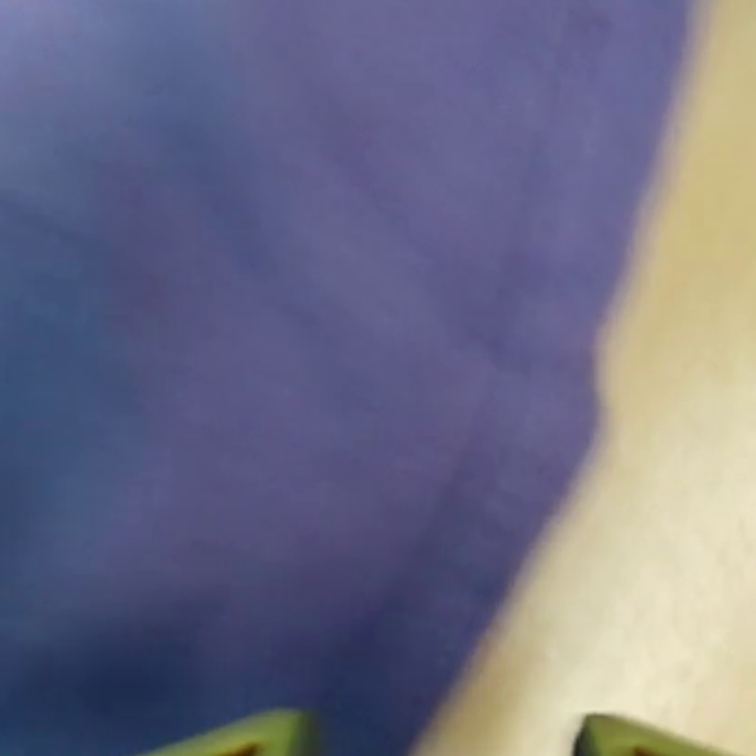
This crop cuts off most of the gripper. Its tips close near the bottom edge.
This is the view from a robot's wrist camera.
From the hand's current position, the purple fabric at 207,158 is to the left.
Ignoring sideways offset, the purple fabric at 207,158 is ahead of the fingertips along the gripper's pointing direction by 10 cm.
